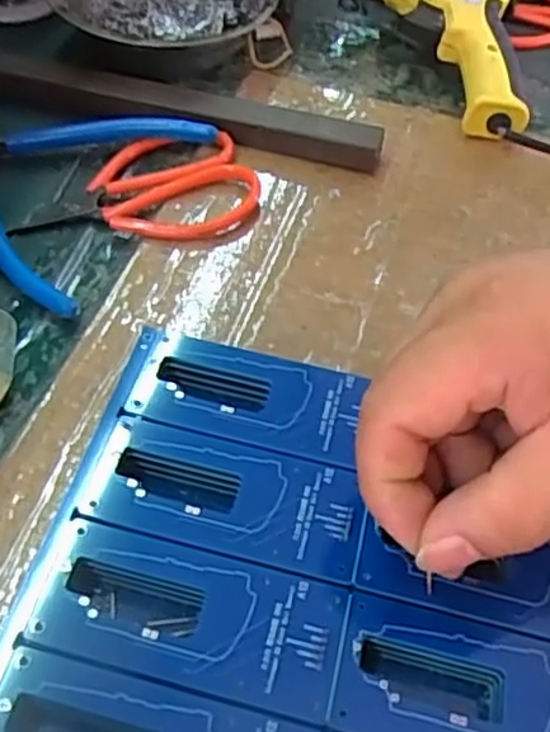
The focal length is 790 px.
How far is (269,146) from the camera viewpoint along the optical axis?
402 mm

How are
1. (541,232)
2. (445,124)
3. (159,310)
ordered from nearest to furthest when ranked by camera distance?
1. (159,310)
2. (541,232)
3. (445,124)

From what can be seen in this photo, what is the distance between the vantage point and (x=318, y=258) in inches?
14.22

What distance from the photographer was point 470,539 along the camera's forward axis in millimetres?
214

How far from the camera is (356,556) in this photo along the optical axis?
25.6 cm

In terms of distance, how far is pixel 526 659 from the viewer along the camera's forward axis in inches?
9.42

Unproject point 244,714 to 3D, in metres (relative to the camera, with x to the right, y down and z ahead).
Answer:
(-0.008, 0.097, 0.225)

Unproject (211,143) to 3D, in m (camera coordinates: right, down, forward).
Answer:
(-0.032, -0.113, 0.399)

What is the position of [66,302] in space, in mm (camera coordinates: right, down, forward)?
(-87, -26, 328)

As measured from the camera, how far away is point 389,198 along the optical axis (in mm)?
389

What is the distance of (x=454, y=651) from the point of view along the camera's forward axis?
9.44 inches

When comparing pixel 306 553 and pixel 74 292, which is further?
pixel 74 292

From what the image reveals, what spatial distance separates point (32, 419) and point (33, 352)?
3.5 cm

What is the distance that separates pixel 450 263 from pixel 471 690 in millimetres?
194

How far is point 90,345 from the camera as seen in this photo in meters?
0.322

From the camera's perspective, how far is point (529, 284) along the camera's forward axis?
8.25 inches

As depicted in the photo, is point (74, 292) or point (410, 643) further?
point (74, 292)

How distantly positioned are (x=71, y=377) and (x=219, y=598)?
0.115 meters

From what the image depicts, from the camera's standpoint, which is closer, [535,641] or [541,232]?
[535,641]

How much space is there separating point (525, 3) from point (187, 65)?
233 mm

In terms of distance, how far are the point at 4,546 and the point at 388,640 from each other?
129 mm

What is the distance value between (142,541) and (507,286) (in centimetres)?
13.6

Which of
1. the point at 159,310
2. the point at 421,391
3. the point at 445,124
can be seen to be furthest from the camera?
the point at 445,124
